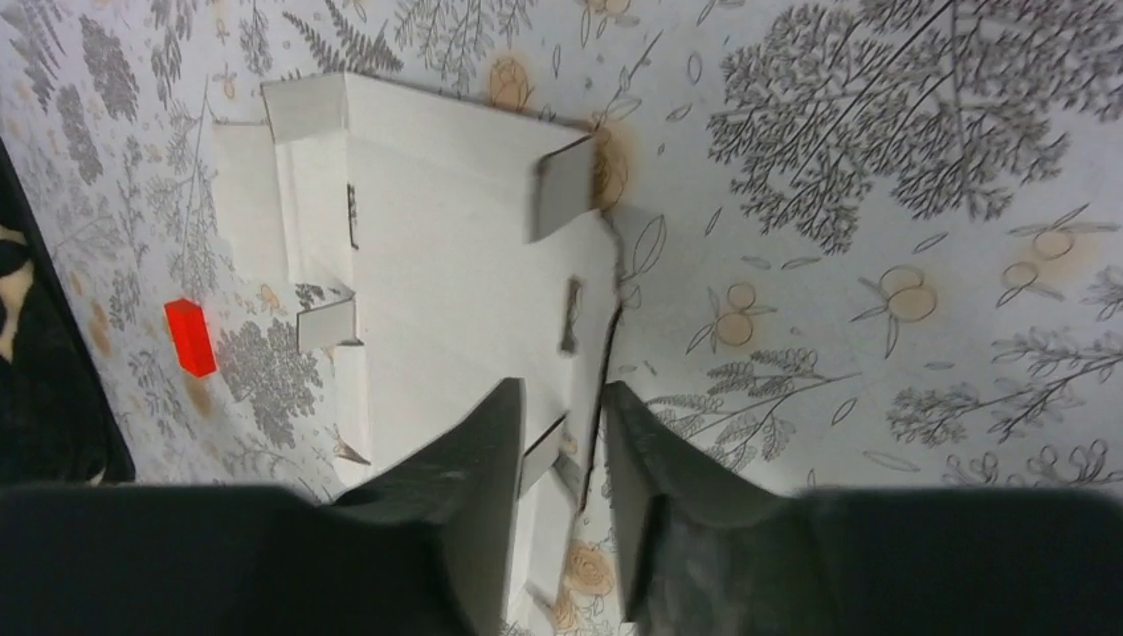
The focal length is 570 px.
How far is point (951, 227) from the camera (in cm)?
13.5
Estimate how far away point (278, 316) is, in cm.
32.7
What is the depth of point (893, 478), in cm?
16.4
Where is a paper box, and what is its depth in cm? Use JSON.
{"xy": [403, 198], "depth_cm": 23.6}
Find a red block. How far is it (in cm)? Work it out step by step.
Pixel: (184, 312)
Edge pixels: (180, 300), (201, 377)
Size in pixels = sqrt((201 - 180)^2 + (377 - 300)^2) = 80 px
Physical size: about 5.4 cm
Distance from the camera = focal length * physical size / size in pixels = 570 * 5.4 / 80 = 38.5 cm
